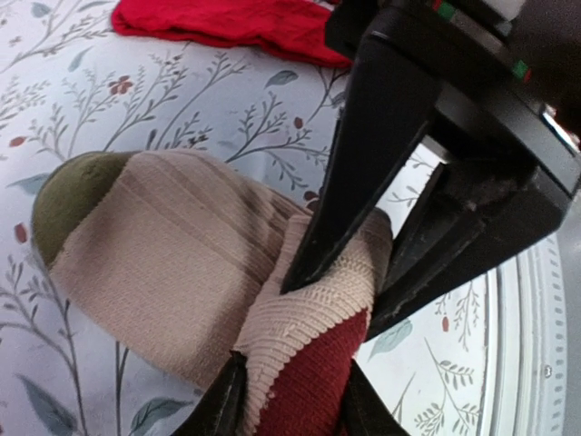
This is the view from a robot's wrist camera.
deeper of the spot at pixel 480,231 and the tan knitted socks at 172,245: the tan knitted socks at 172,245
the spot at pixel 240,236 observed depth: 12 cm
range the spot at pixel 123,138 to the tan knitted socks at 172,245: 6 cm
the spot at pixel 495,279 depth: 17 cm
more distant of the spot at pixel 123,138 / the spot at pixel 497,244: the spot at pixel 123,138
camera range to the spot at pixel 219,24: 16 cm
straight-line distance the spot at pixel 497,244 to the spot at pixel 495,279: 14 cm
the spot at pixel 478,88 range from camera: 6 cm
